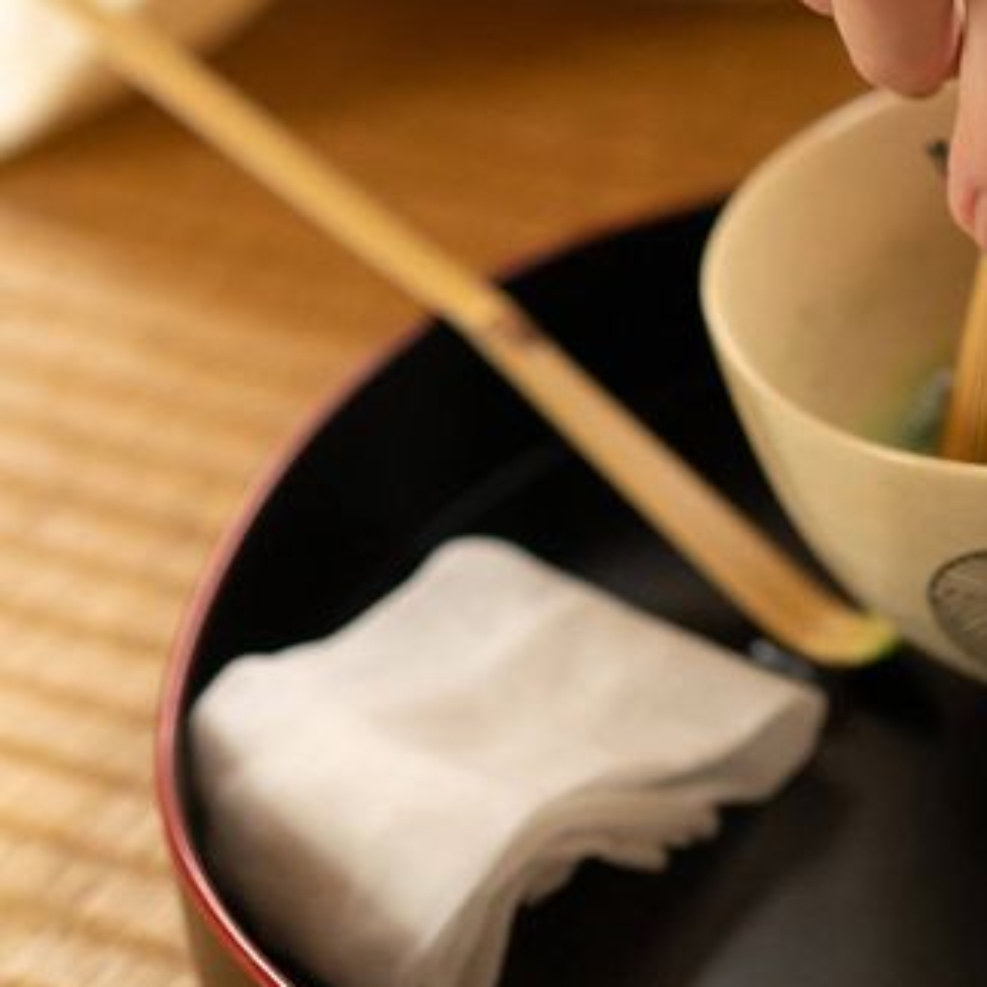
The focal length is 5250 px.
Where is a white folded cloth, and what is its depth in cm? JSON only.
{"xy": [470, 766], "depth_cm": 80.8}
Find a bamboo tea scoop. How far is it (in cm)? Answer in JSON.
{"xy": [498, 342], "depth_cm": 89.5}
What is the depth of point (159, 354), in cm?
101.1
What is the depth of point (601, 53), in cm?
111.6
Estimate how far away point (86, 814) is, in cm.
87.3
